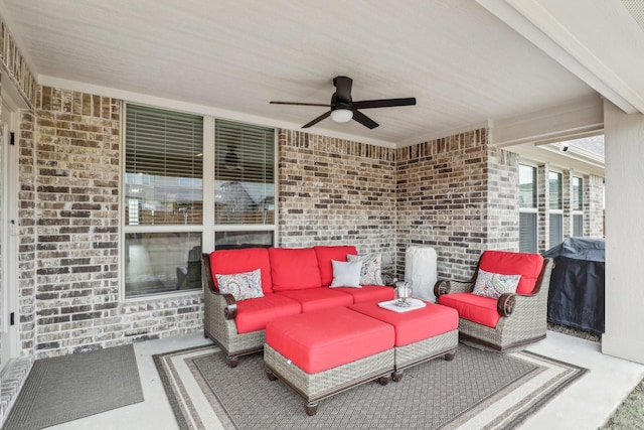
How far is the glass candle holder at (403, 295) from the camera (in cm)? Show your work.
Edge pixels: (401, 281), (404, 306)
Physical span ≈ 24.6 cm
Span in the image = √((404 − 401)² + (306 − 281)²) = 25 px
Focal length ≈ 350 px
Distance = focal length × physical span / span in the image = 350 × 24.6 / 25 = 344.4 cm
